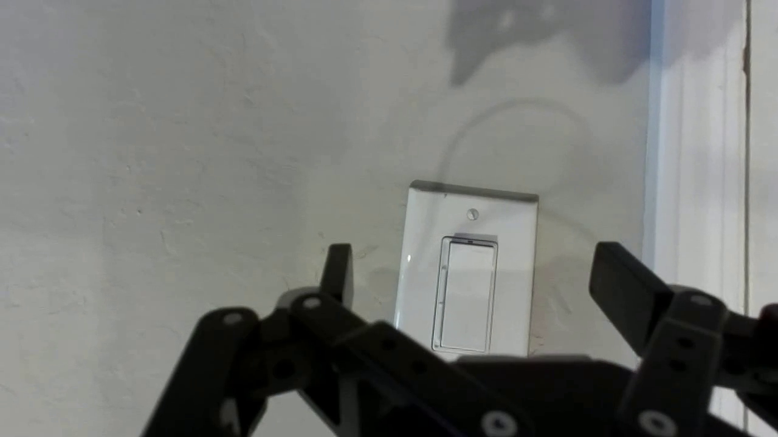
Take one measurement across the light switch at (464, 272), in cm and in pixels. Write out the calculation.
Actual size: about 7.9 cm
Edges: (400, 266), (532, 280)
Size in pixels = sqrt((532 - 400)^2 + (280 - 266)^2) = 133 px
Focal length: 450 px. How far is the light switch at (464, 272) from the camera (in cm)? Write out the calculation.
Distance = focal length * actual size / size in pixels = 450 * 7.9 / 133 = 26.7 cm
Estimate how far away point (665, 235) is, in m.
0.267
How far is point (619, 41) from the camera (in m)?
0.293
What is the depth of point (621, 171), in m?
0.281
